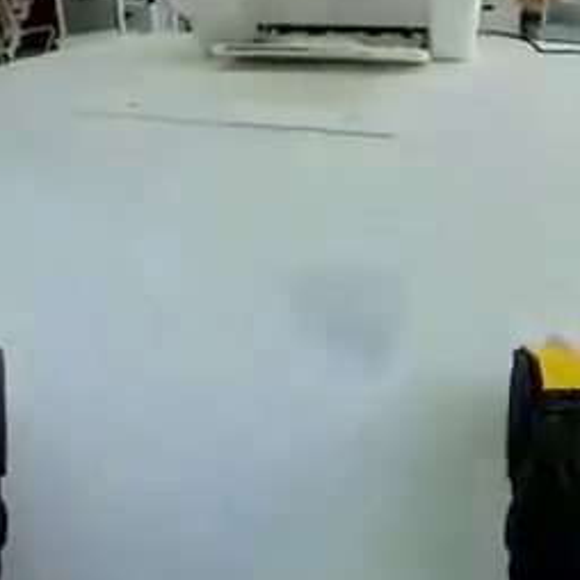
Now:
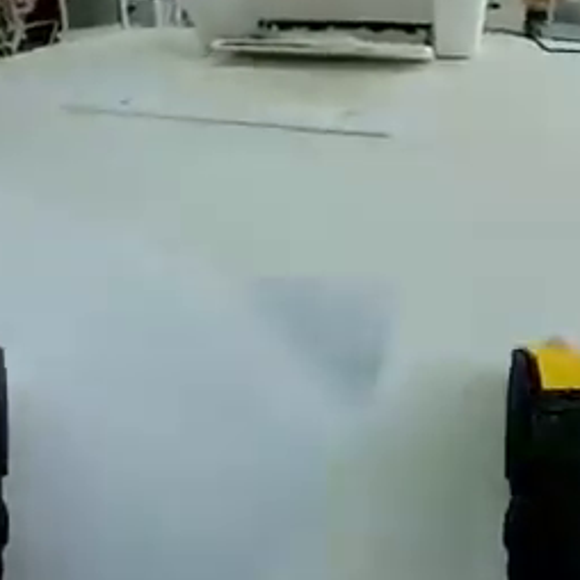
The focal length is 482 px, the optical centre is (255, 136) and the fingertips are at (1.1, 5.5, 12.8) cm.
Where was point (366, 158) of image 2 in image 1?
[367, 159]
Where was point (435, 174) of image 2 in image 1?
[436, 170]
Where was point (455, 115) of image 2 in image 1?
[453, 116]
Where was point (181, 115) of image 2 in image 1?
[185, 118]
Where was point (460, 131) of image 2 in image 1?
[458, 130]
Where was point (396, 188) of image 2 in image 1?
[400, 183]
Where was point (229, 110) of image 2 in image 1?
[232, 113]
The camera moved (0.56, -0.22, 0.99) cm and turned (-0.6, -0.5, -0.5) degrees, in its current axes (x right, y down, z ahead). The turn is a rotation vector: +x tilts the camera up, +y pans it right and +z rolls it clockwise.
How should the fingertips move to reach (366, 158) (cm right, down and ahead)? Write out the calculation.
In image 1: (367, 159)
Lens distortion: small
Corrected for the turn = (367, 159) rotated by (0.6, 0.5, 0.5) degrees = (371, 155)
Disparity in x = 371 - 366 = 5 px, too small to triangulate
Depth by eye: about 27.0 cm
Right of the camera: about 6.4 cm
Down from the camera: about 1.3 cm
Offset = (right, down, depth) - fingertips = (6.4, 1.3, 27.0) - (1.1, 5.5, 12.8) = (5.3, -4.2, 14.2) cm
Between the fingers? no
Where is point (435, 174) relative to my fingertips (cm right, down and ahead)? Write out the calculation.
In image 1: (436, 170)
Lens distortion: small
Corrected for the turn = (436, 170) rotated by (0.6, 0.5, 0.5) degrees = (440, 167)
Disparity in y = 167 - 174 = -7 px, too small to triangulate
Depth by eye: about 24.4 cm
Right of the camera: about 9.6 cm
Down from the camera: about 2.1 cm
Offset = (right, down, depth) - fingertips = (9.6, 2.1, 24.4) - (1.1, 5.5, 12.8) = (8.5, -3.4, 11.6) cm
Between the fingers? no
